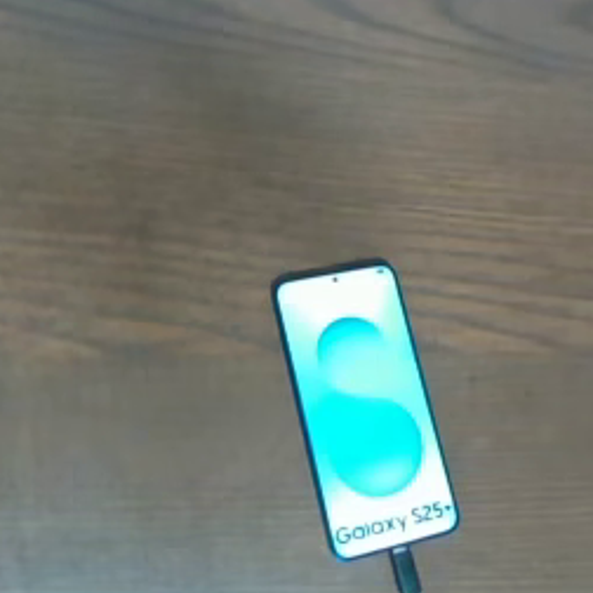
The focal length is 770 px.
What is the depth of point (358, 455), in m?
0.42
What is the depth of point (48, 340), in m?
0.41
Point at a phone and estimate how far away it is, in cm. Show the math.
Pixel: (380, 471)
Edges: (326, 268), (398, 543)
Span in pixels = √((398 − 326)² + (543 − 268)²) = 284 px
Real span ≈ 15.8 cm
Distance = focal length × real span ÷ span in pixels = 770 × 15.8 ÷ 284 = 42.8 cm
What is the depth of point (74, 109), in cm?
44.7
